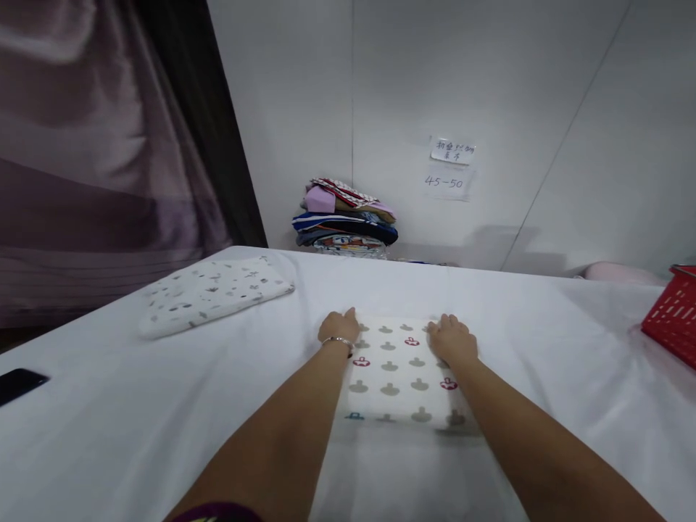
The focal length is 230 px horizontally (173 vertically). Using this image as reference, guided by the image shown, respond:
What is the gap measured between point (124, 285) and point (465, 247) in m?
1.843

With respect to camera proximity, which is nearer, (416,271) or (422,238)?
(416,271)

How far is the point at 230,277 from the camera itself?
2.305ft

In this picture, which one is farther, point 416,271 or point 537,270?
point 537,270

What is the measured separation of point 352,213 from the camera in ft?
3.269

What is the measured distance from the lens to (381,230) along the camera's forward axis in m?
1.014

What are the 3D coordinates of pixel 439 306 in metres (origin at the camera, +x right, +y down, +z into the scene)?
(0.257, 0.170, 0.591)

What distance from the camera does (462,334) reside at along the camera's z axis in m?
0.434

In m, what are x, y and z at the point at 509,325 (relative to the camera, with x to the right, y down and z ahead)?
(0.425, 0.228, 0.519)

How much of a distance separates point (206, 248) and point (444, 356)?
1613mm

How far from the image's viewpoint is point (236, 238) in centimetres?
190.7

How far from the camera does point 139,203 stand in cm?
128.7

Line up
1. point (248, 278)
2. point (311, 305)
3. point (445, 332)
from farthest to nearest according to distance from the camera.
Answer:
point (248, 278)
point (311, 305)
point (445, 332)

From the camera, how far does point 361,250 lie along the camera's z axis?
1.030 meters

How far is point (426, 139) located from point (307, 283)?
101.3 cm

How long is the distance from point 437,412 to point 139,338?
0.592m

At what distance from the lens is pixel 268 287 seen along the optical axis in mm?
662

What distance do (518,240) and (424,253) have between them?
616 millimetres

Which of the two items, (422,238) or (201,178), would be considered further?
(201,178)

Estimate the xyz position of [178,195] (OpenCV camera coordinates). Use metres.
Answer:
(-0.818, -0.433, 1.344)

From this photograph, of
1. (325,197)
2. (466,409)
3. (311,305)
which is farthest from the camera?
(325,197)

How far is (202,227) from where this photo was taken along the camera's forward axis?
1.540 m

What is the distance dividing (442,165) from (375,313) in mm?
1028
